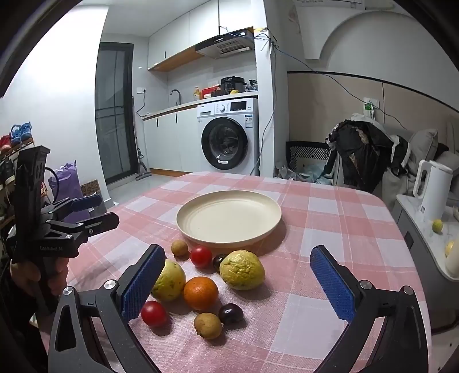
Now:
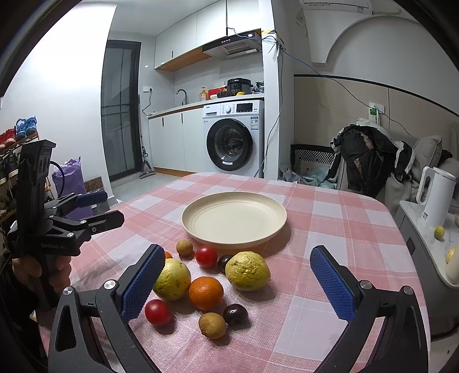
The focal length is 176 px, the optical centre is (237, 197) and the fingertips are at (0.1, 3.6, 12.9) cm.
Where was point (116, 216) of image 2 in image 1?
[111, 218]
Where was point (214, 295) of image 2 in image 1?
[209, 295]
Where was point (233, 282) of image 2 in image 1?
[227, 281]
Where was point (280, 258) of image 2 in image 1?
[275, 256]
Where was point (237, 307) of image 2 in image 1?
[232, 306]
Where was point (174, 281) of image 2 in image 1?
[169, 282]
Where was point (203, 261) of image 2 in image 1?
[198, 261]
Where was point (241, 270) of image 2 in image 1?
[235, 270]
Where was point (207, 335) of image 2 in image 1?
[202, 336]
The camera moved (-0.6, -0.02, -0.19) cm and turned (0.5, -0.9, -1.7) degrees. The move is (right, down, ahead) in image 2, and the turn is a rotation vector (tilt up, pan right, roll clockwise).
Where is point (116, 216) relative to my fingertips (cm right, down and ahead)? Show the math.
Match in image 1: (111, 218)
Lens distortion: too large to triangulate
Estimated depth ≈ 14.4 cm
Right of the camera ≈ -12.0 cm
Down from the camera ≈ 1.9 cm
From the fingertips = (right, down, depth) - fingertips = (-12.0, 1.9, 14.4) - (0.1, 3.6, 12.9) = (-12.1, -1.7, 1.5) cm
Would the fingertips close on that exact spot? no
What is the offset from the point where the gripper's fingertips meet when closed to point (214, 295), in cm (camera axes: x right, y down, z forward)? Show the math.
Match in image 1: (209, 295)
Lens distortion: too large to triangulate
Estimated depth ≈ 16.1 cm
Right of the camera ≈ -2.4 cm
Down from the camera ≈ 10.1 cm
From the fingertips = (right, down, depth) - fingertips = (-2.4, 10.1, 16.1) - (0.1, 3.6, 12.9) = (-2.5, 6.5, 3.2) cm
Would the fingertips close on that exact spot? no
